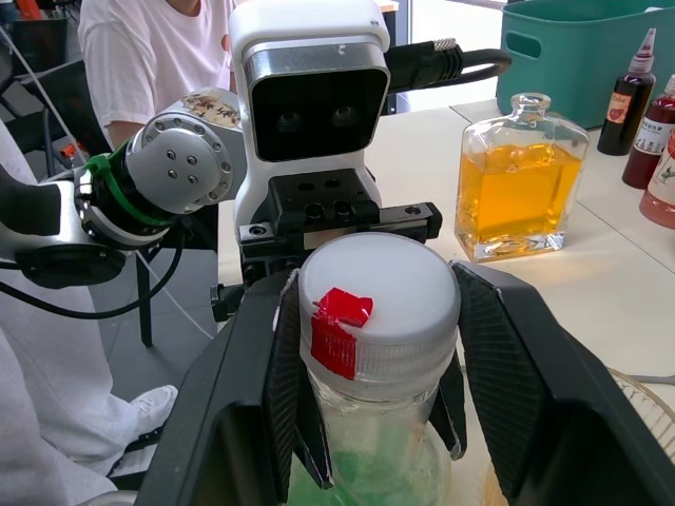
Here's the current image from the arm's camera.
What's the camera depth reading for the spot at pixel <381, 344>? ~0.080 m.
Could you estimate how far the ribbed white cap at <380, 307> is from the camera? ~0.086 m.
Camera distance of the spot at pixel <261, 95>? ~0.109 m.
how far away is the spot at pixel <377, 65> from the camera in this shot ~0.110 m.
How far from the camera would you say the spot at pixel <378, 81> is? ~0.115 m.
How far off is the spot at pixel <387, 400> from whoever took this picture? ~0.091 m.
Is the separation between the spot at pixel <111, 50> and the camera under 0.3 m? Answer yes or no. No.
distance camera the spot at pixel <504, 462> ~0.070 m.
